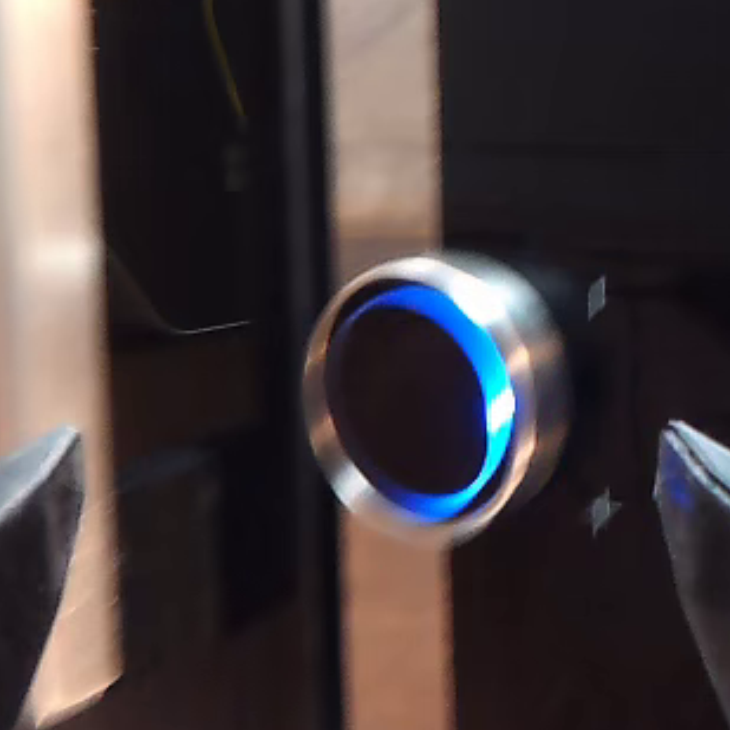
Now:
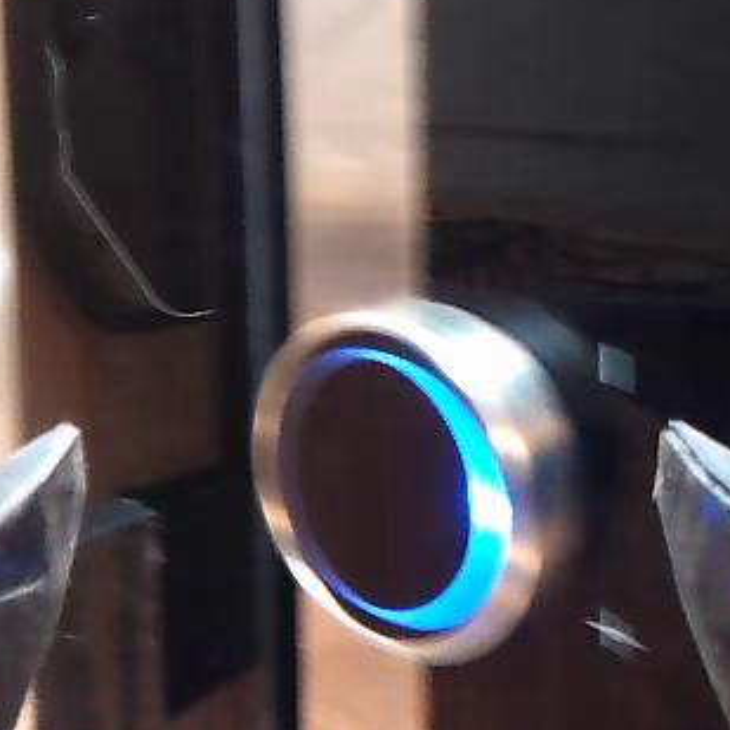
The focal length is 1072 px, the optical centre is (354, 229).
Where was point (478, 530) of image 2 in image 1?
[492, 430]
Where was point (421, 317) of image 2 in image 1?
[442, 263]
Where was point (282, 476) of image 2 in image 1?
[329, 399]
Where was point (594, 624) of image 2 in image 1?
[587, 512]
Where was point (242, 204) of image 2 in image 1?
[285, 188]
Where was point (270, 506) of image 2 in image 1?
[317, 429]
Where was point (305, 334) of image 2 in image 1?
[346, 288]
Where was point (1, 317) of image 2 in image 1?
[86, 284]
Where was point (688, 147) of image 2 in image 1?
[651, 119]
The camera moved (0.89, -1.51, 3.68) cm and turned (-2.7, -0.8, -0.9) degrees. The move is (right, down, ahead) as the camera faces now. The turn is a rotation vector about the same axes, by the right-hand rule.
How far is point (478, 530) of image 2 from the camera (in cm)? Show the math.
Same point in image 1: (492, 430)
Lens distortion: small
Corrected for the turn = (492, 430) rotated by (2.7, 0.8, 0.9) degrees = (503, 381)
Disparity in y = 381 - 530 = -149 px
Pixels from centre = 381 - 229 = 152 px
Depth = (focal length * move down - pixels from centre * move ahead) / disparity = (1072 * (-1.51) - 152 * 3.68) / (-149) = (-1618.72 - 559.36) / (-149) = -2178.08 / (-149) = 14.6 cm
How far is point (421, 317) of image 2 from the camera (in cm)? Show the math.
Same point in image 1: (442, 263)
Lens distortion: small
Corrected for the turn = (442, 263) rotated by (2.7, 0.8, 0.9) degrees = (457, 214)
Disparity in y = 214 - 317 = -103 px
Pixels from centre = 214 - 229 = -15 px
Depth = (focal length * move down - pixels from centre * move ahead) / disparity = (1072 * (-1.51) - (-15) * 3.68) / (-103) = (-1618.72 - (-55.2)) / (-103) = -1563.52 / (-103) = 15.2 cm
